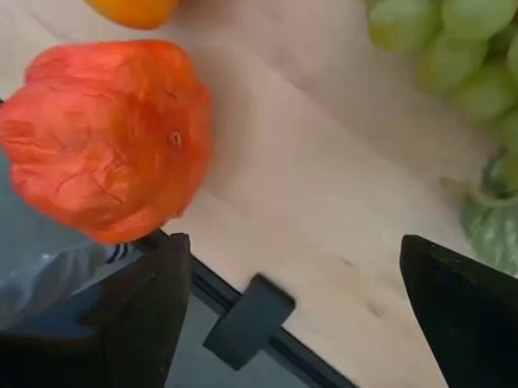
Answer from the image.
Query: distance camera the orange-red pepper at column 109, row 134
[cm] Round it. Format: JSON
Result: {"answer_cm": 12}
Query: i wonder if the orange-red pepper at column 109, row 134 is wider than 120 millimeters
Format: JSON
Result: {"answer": false}
